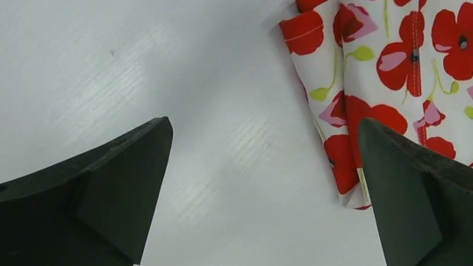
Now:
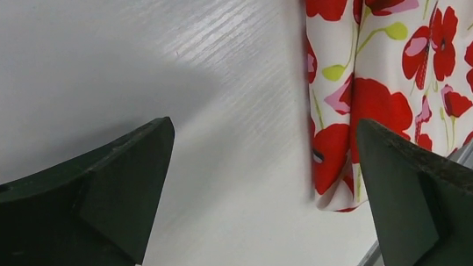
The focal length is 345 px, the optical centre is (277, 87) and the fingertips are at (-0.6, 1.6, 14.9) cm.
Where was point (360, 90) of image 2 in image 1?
[348, 105]
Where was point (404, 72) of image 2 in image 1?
[387, 85]
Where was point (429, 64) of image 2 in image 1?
[430, 69]
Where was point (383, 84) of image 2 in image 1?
[362, 100]
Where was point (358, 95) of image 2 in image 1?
[347, 109]
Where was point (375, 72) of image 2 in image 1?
[354, 90]
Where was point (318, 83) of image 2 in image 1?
[311, 104]
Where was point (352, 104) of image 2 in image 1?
[346, 117]
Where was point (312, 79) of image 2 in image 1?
[308, 101]
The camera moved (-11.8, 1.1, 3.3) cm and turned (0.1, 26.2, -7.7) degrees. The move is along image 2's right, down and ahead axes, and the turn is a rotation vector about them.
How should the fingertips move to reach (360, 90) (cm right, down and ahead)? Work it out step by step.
Match in image 1: (348, 105)
Lens distortion: small
Without the rotation = (348, 105) rotated by (-0.1, -26.2, 7.7) degrees = (185, 104)
Disparity in x = 185 − 360 = -175 px
Pixels from centre = 185 − 277 = -92 px
Depth = (focal length × move right − pixels from centre × move ahead) / disparity = (345 × (-11.8) − (-92) × 3.3) / (-175) = (-4071 − (-303.6)) / (-175) = -3767.4 / (-175) = 21.5 cm
Right of the camera = (x − centre x) × depth / focal length = (360 − 277) × 21.5 / 345 = 5.2 cm
Down from the camera = (y − centre y) × depth / focal length = (90 − 87) × 21.5 / 345 = 0.2 cm
Offset = (right, down, depth) − fingertips = (5.2, 0.2, 21.5) − (-0.6, 1.6, 14.9) = (5.8, -1.4, 6.6) cm
Between the fingers? no
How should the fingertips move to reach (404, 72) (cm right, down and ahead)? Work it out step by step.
Match in image 1: (387, 85)
Lens distortion: small
Without the rotation = (387, 85) rotated by (-0.1, -26.2, 7.7) degrees = (225, 89)
Disparity in x = 225 − 404 = -179 px
Pixels from centre = 225 − 277 = -52 px
Depth = (focal length × move right − pixels from centre × move ahead) / disparity = (345 × (-11.8) − (-52) × 3.3) / (-179) = (-4071 − (-171.6)) / (-179) = -3899.4 / (-179) = 21.8 cm
Right of the camera = (x − centre x) × depth / focal length = (404 − 277) × 21.8 / 345 = 8.0 cm
Down from the camera = (y − centre y) × depth / focal length = (72 − 87) × 21.8 / 345 = -0.9 cm
Offset = (right, down, depth) − fingertips = (8.0, -0.9, 21.8) − (-0.6, 1.6, 14.9) = (8.6, -2.5, 6.9) cm
Between the fingers? no
